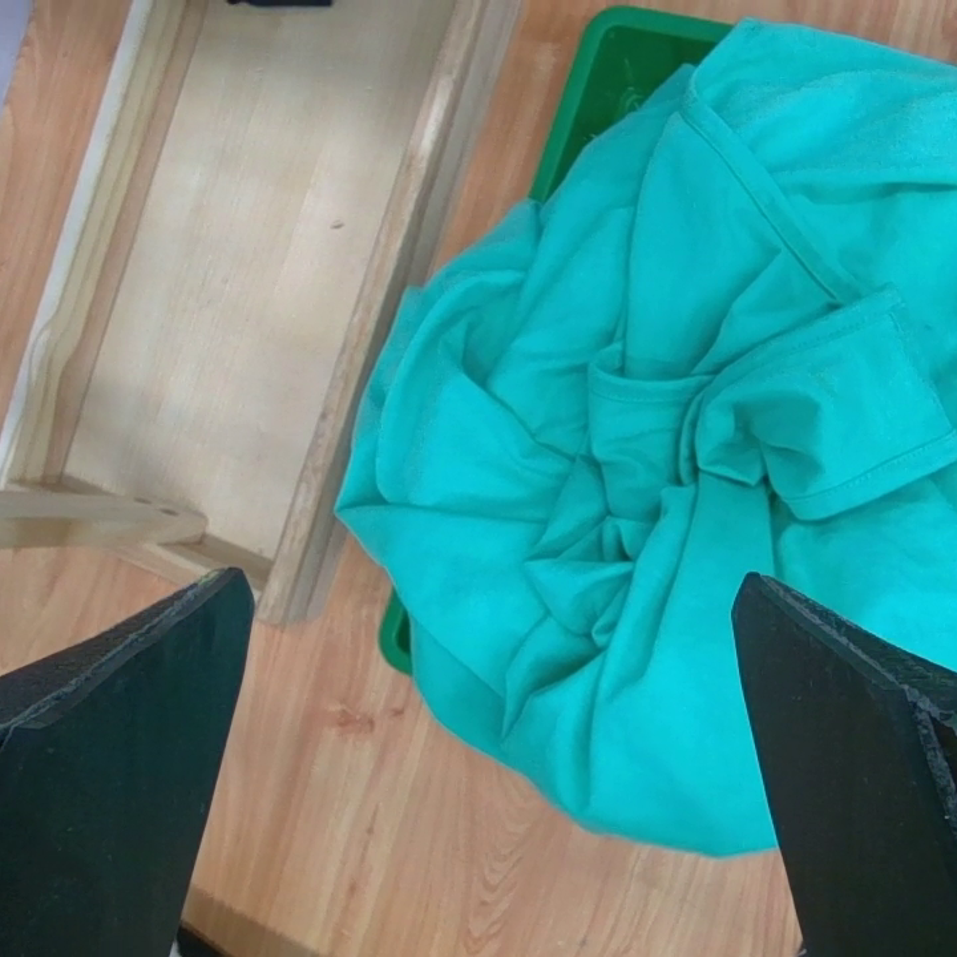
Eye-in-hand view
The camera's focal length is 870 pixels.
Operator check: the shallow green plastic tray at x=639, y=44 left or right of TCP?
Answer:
Confirmed: right.
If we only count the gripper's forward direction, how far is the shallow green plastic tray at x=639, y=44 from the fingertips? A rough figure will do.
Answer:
39 cm ahead.
